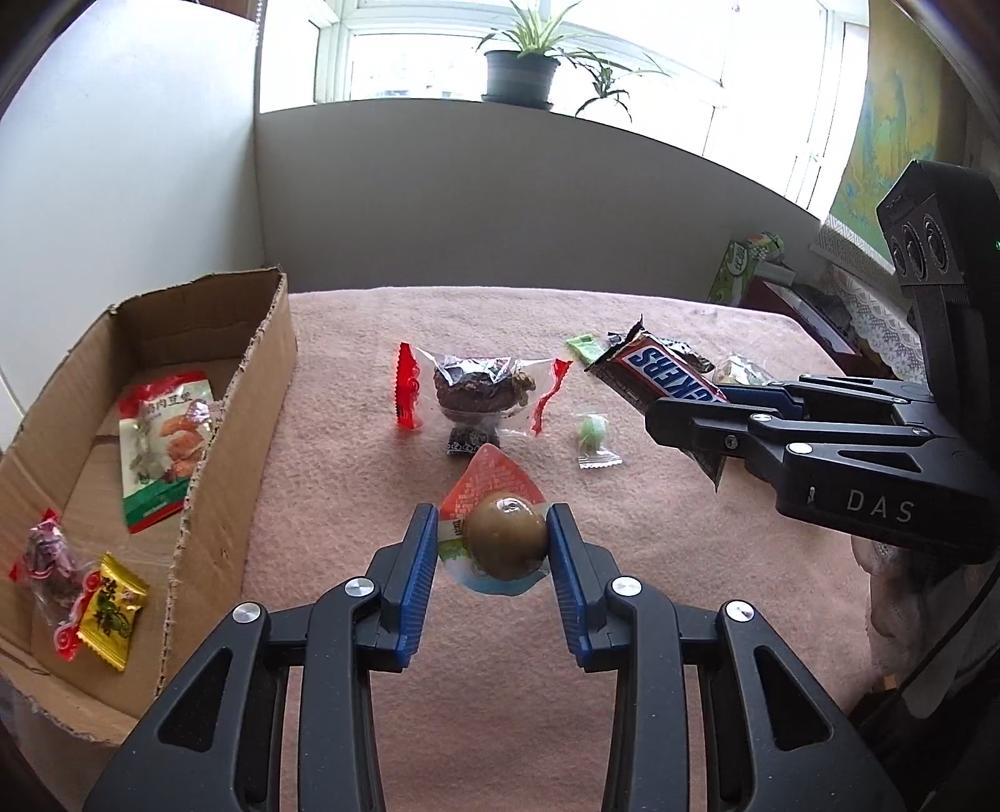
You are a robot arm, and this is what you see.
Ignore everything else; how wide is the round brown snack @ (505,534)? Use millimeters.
26 millimeters

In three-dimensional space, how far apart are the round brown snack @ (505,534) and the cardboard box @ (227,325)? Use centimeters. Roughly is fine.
24 centimeters

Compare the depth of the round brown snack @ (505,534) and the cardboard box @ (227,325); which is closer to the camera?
The round brown snack

